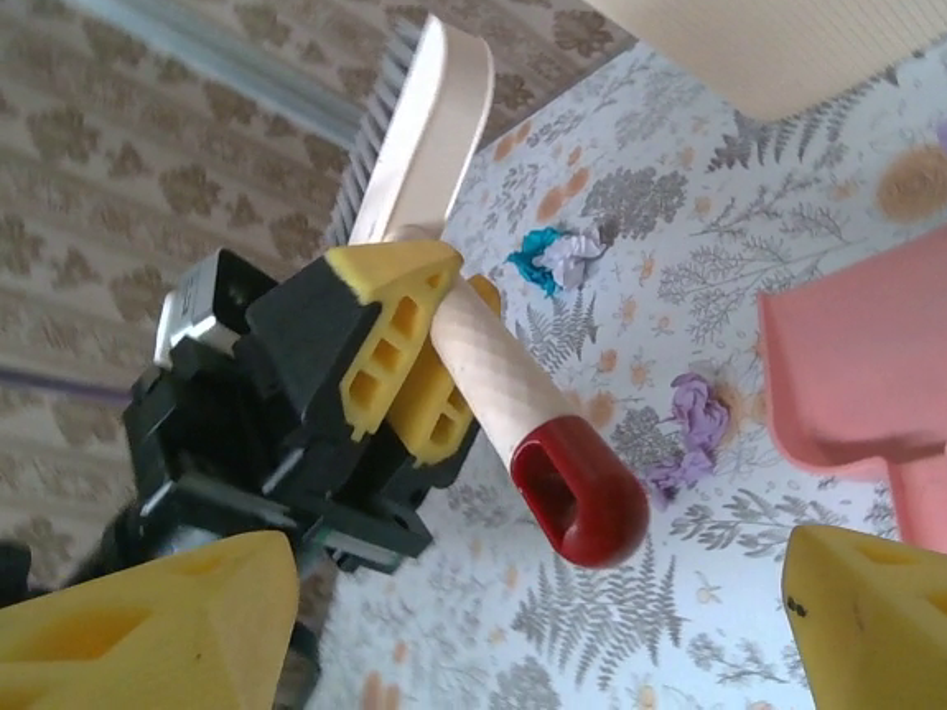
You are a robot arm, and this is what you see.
How far are the pincers' tips from the pink dustpan? Report lengths in centimetres. Answer: 28.8
Robot, is the handle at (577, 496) under 2 cm from your finger tips? Write 1 for yes and 0 for no. Answer: 0
